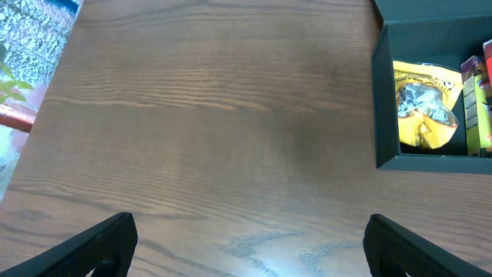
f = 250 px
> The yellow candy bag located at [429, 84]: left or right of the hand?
Right, that's it.
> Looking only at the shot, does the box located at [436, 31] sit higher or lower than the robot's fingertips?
In the shot, the box located at [436, 31] appears higher than the robot's fingertips.
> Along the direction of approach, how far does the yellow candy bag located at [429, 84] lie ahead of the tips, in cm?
The yellow candy bag located at [429, 84]: 25.3 centimetres.
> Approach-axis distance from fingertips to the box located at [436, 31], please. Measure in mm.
Looks like 287 millimetres.
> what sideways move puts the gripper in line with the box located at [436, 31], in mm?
That's 250 millimetres to the right.
